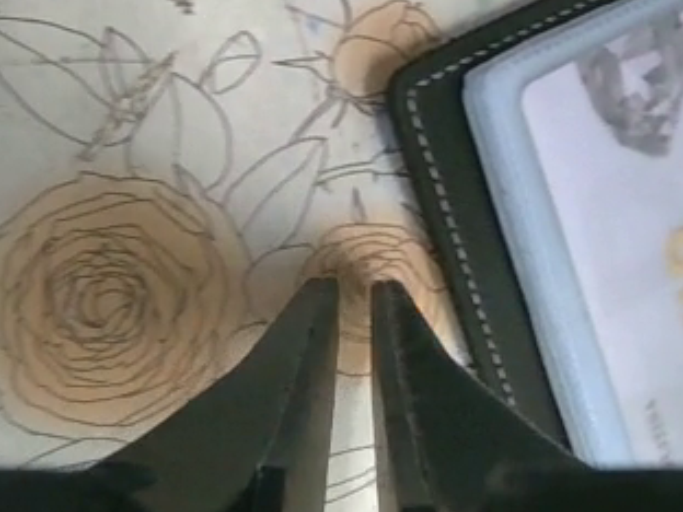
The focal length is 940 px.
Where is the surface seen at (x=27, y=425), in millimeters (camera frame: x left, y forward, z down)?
(46, 140, 24)

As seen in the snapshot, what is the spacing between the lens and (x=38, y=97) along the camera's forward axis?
0.428 ft

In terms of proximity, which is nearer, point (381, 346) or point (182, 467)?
point (182, 467)

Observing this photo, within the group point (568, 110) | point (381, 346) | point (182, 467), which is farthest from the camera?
point (568, 110)

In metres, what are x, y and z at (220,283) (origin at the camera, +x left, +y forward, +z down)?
(0.019, 0.146, 0.004)

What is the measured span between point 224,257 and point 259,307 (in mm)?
10

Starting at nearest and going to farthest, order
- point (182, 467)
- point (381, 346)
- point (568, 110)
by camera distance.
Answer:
1. point (182, 467)
2. point (381, 346)
3. point (568, 110)

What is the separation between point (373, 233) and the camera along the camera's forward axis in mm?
153

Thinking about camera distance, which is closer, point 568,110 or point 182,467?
point 182,467

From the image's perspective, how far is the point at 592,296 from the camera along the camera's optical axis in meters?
0.159

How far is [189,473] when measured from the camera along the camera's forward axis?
0.253ft

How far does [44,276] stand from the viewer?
0.448 feet

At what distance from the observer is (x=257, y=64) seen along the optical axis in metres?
0.141

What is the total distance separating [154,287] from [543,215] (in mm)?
63

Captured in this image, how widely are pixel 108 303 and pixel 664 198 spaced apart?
0.093 meters

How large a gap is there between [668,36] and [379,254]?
6.0 centimetres

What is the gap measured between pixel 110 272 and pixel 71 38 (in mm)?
34

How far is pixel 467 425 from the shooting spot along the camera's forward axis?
89 mm

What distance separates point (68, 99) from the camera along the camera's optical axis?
0.433 feet

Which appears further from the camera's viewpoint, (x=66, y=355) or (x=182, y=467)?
(x=66, y=355)

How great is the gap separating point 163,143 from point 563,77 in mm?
63

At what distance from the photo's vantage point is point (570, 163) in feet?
0.498

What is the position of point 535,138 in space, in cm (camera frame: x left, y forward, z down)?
(-3.1, 14.8, -1.9)
